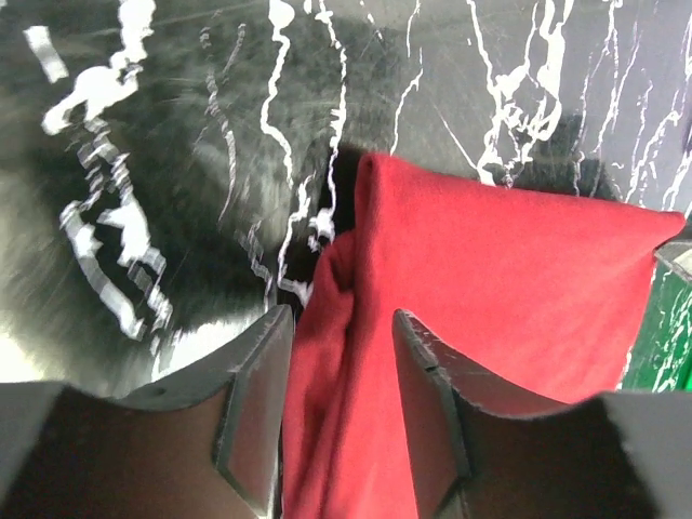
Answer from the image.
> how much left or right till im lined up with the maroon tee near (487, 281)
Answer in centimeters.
right by 6.4 cm
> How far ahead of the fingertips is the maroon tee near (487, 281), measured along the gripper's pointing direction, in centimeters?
3.5 cm
